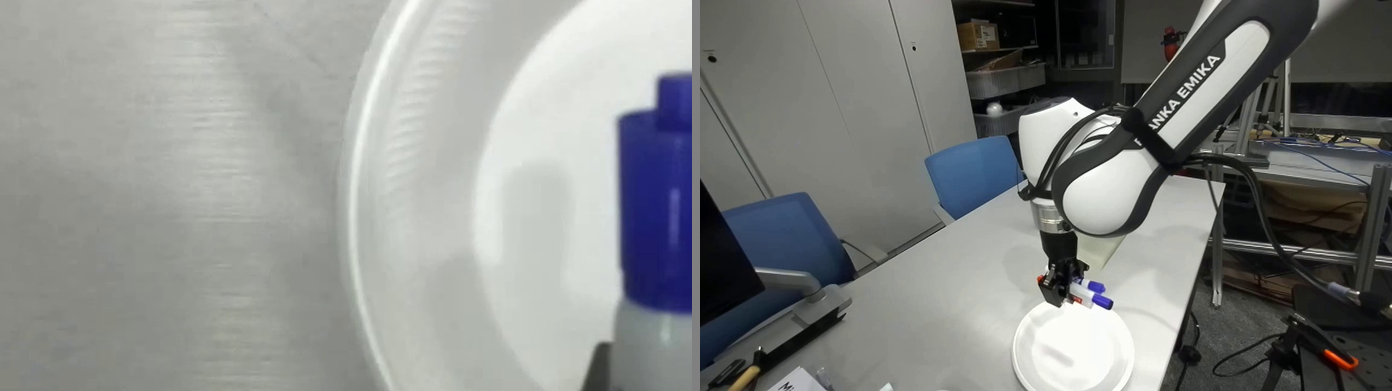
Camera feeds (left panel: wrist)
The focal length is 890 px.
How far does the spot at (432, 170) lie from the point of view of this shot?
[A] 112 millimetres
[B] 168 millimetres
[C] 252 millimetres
C
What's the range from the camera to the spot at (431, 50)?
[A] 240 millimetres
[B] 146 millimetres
A
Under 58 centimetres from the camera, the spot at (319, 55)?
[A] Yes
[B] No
A
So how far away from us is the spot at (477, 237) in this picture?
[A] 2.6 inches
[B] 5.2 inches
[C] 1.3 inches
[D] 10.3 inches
D
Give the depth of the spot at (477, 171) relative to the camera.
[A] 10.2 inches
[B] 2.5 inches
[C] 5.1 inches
A
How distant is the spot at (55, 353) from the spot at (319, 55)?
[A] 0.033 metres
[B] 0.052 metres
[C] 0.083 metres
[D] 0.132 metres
D
